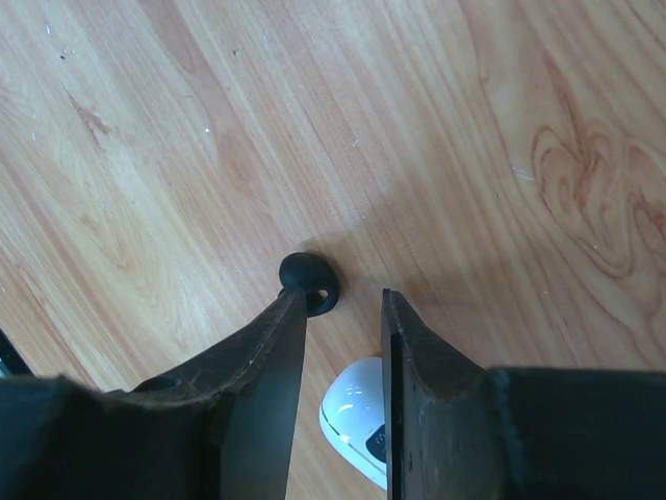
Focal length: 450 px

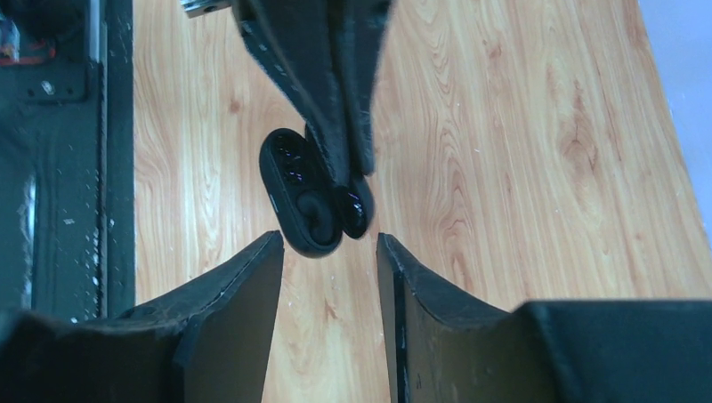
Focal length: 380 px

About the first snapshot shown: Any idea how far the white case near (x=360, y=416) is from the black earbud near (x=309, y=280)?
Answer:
The direct distance between the white case near (x=360, y=416) and the black earbud near (x=309, y=280) works out to 5.0 centimeters.
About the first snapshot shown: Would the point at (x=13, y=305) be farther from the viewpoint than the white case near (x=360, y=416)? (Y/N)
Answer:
Y
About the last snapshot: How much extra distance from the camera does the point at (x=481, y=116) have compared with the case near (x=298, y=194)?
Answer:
The depth of the point at (x=481, y=116) exceeds that of the case near (x=298, y=194) by 31.6 centimeters.
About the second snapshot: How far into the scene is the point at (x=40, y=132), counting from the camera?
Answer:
Measured from the camera, the point at (x=40, y=132) is 40.9 centimeters away.
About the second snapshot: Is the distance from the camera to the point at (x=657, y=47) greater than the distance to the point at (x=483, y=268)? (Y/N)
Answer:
Y
